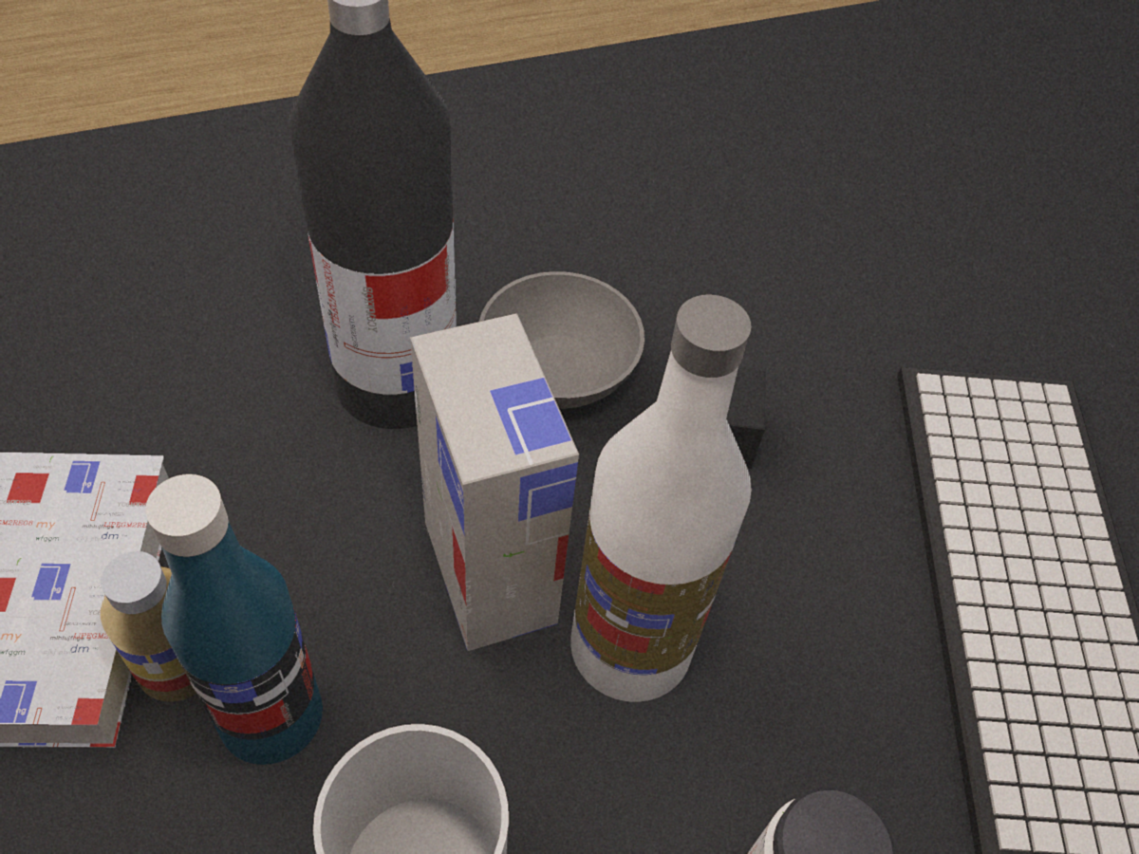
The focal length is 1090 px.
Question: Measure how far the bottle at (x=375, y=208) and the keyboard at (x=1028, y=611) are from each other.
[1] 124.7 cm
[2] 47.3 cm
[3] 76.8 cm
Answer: [2]

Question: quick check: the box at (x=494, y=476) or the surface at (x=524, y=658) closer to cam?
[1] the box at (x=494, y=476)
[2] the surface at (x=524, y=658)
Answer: [1]

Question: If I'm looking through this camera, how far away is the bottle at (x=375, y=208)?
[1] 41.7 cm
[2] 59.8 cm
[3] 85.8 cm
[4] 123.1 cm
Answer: [2]

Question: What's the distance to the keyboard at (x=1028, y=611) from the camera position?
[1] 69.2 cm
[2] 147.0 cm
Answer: [1]

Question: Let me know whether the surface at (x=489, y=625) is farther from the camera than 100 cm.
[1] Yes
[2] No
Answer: [2]

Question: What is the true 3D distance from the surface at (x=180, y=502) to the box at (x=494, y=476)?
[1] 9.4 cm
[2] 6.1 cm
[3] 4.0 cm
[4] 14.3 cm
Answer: [4]

